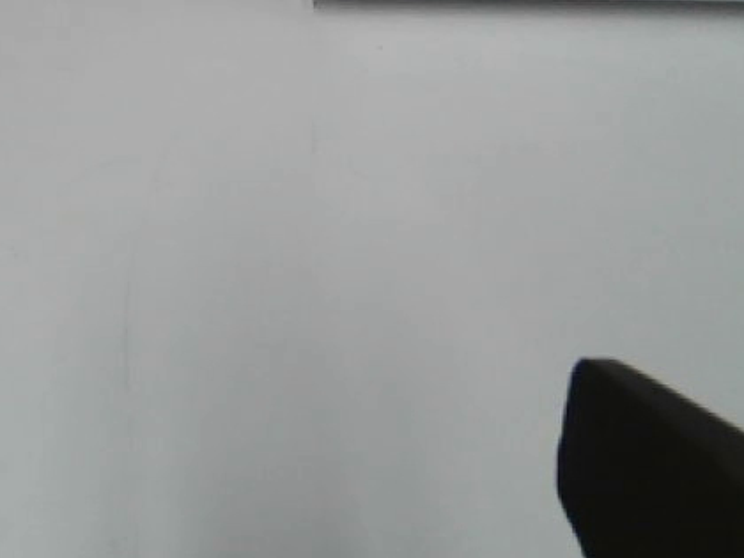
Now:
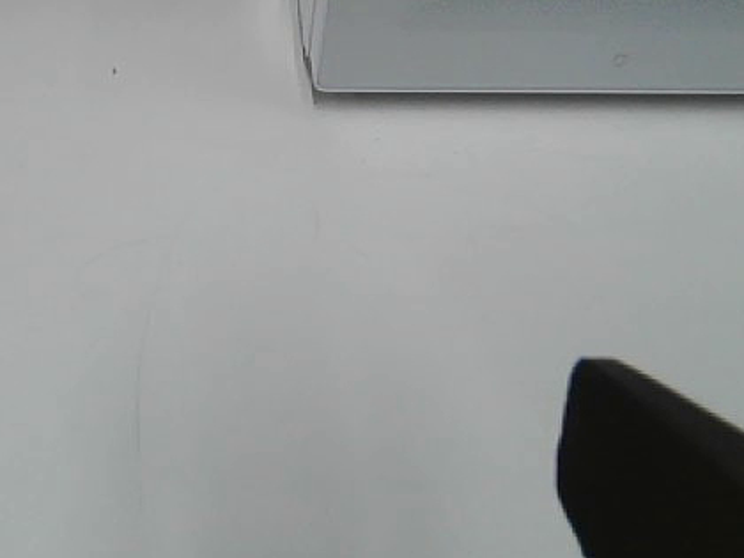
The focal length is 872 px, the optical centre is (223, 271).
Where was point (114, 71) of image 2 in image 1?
out of view
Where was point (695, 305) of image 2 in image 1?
[706, 233]
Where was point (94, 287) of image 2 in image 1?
[78, 209]
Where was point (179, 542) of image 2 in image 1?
[168, 479]
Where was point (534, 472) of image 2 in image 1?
[532, 407]
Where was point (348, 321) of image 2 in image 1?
[344, 248]
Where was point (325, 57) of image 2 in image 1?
out of view
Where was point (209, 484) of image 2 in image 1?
[199, 419]
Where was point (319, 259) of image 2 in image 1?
[316, 180]
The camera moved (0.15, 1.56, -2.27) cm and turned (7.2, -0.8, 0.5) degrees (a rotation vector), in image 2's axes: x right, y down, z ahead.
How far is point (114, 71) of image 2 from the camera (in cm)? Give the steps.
Same point in image 1: out of view, so can't triangulate
Estimated depth ~ 57.2 cm
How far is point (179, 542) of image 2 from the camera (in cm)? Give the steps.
Same point in image 1: (168, 479)
Lens distortion: small
Corrected for the turn = (168, 479) rotated by (-7.2, 0.8, -0.5) degrees = (181, 599)
Disparity in y = 599 - 542 = 57 px
Pixels from centre = 599 - 271 = 328 px
Depth = (focal length * move down - pixels from centre * move ahead) / disparity = (872 * 1.56 - 328 * (-2.27)) / 57 = (1360.32 - (-744.56)) / 57 = 2104.88 / 57 = 36.9 cm
